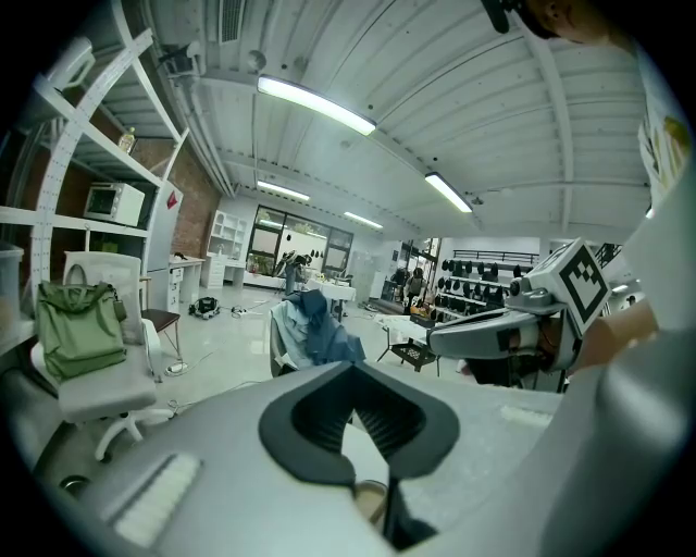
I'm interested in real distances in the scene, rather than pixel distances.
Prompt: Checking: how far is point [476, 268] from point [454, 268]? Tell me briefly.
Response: Just about 0.48 m.

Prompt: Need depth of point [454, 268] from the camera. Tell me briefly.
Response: 3.13 m, roughly.

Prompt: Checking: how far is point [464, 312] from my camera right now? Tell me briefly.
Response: Depth: 2.83 m.

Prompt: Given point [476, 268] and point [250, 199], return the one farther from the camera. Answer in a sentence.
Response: It would be point [250, 199].

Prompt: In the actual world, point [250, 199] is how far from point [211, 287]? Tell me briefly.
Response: Around 2.64 m, point to point.

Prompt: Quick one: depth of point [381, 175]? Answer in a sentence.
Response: I'd say 2.56 m.

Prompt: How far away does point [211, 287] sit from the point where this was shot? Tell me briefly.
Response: 3.01 m from the camera.

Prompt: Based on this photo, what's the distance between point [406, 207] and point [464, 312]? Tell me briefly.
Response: Roughly 2.60 m.

